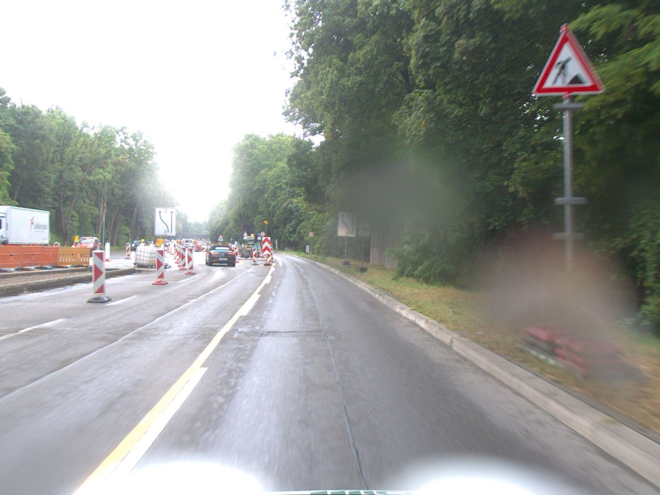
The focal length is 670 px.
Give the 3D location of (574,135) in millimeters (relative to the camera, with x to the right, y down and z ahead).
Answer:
(5370, -2341, 14626)

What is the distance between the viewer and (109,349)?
9551 mm

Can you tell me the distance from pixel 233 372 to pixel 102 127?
6982cm

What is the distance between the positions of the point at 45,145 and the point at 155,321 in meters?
56.2

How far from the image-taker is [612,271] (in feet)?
49.1

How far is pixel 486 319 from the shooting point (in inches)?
464

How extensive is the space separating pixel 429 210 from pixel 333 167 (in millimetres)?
35852

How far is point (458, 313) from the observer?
40.7ft

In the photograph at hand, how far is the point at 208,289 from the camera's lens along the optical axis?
2177 centimetres

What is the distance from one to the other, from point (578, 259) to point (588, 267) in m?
0.31

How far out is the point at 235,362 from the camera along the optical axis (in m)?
8.55

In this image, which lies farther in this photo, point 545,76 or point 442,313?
point 442,313

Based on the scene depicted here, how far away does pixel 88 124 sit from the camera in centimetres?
6907

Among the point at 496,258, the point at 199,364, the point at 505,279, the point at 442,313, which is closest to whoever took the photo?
the point at 199,364

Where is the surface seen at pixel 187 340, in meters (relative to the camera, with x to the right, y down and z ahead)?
(-2.22, 1.39, 10.43)

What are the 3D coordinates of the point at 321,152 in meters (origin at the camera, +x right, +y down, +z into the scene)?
(-0.70, -7.79, 57.47)

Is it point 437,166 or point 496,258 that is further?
point 496,258

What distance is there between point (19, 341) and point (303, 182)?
56.6 meters

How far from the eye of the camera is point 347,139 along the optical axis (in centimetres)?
5123

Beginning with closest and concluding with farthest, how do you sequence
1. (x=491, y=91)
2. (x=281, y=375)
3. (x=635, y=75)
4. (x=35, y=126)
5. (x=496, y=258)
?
(x=281, y=375) < (x=635, y=75) < (x=491, y=91) < (x=496, y=258) < (x=35, y=126)

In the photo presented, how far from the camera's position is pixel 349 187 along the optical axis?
4597cm

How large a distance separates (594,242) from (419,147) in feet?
16.9

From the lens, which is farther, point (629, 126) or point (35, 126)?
point (35, 126)
